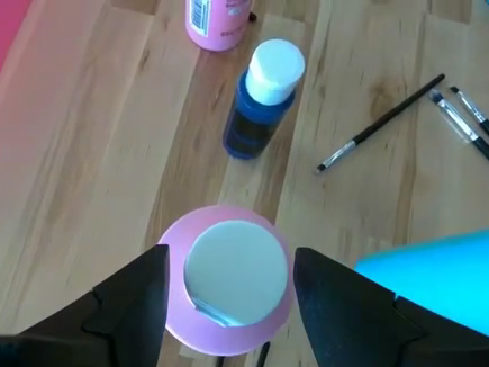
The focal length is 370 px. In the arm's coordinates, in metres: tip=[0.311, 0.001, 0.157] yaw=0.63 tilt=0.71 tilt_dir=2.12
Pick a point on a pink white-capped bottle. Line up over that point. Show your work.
Pink white-capped bottle: at (228, 274)
Spot straight below the gripper: (234, 269)
Offset right in the image ≈ -0.004 m
Offset up in the image ≈ -0.004 m
Image right, in the arm's axes = (cos(yaw), sin(yaw)) = (cos(0.63), sin(0.63)) = (0.808, 0.589)
Image up, in the arm's axes = (-sin(yaw), cos(yaw)) = (-0.589, 0.808)
Move = offset right · image right + offset up · image up = -0.004 · (0.808, 0.589) + (-0.004) · (-0.589, 0.808) = (-0.001, -0.006) m
Target = tip + move = (0.311, 0.001) + (-0.001, -0.006) = (0.310, -0.005) m
Length of the move = √((-0.001)² + (-0.006)²) = 0.006 m
Lined up before moving (within 0.02 m)? 0.006 < 0.02, so yes
